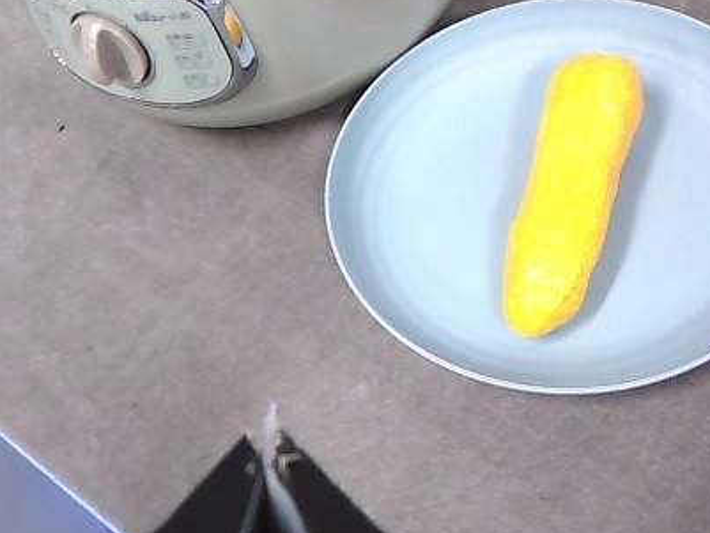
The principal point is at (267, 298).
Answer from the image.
Report the vector from the camera to the yellow-orange corn as three numbers in cm, with axes x right, y up, z backward.
12.4, 4.6, -32.6
